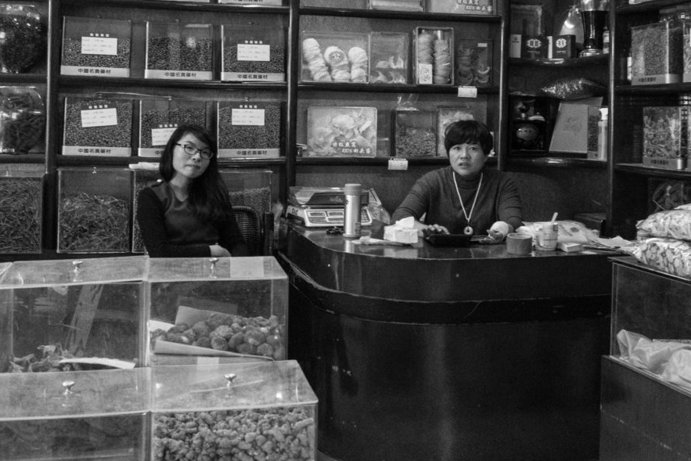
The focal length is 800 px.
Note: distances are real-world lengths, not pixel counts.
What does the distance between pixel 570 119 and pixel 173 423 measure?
375 cm

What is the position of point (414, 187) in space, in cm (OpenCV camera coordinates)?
(33, -21, 384)

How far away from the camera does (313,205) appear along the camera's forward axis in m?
3.93

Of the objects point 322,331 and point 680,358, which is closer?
point 680,358

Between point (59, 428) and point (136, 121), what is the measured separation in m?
2.88

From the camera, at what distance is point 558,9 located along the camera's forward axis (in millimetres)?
4822

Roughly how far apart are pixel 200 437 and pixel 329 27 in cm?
342

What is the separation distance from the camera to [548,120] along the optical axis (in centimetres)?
465

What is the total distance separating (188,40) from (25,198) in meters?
1.14

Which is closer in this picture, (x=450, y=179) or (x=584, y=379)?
(x=584, y=379)

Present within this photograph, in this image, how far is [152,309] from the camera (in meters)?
1.83

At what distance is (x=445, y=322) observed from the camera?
9.25 ft

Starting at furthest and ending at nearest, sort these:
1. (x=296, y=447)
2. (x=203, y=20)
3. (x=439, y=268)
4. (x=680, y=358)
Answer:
(x=203, y=20) > (x=439, y=268) > (x=680, y=358) > (x=296, y=447)

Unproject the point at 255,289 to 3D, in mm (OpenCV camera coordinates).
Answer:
(-214, 140, 1900)

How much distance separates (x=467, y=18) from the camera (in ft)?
14.8

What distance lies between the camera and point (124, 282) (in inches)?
71.8

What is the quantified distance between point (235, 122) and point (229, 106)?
9 cm

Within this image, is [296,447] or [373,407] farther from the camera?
[373,407]

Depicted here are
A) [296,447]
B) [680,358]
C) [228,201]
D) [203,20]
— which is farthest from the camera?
[203,20]

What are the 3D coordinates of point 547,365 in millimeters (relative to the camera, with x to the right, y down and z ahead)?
(734, 492, 2919)

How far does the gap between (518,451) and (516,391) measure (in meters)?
0.23

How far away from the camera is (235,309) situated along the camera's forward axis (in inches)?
74.7

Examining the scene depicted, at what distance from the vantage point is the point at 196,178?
3543 millimetres
